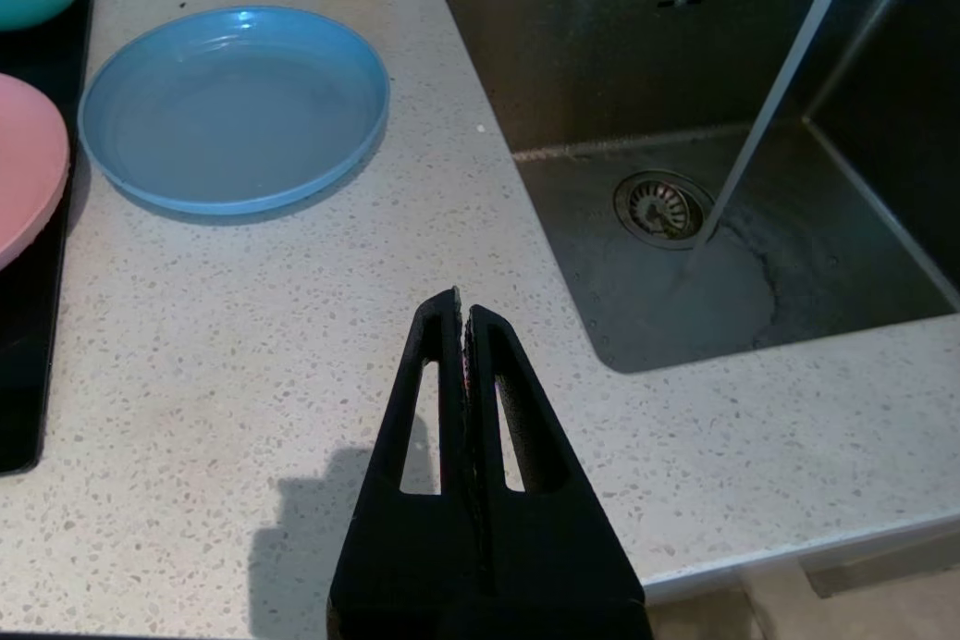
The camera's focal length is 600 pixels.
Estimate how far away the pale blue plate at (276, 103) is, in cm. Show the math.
Physical span ≈ 19.2 cm
Endpoints: (81, 136), (388, 85)
Span in the image = √((388 - 81)² + (136 - 85)²) = 311 px
Depth = focal length · physical span / span in the image = 600 · 19.2 / 311 = 37.0 cm
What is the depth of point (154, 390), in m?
0.296
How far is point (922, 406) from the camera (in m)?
0.303
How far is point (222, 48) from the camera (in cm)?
44.2
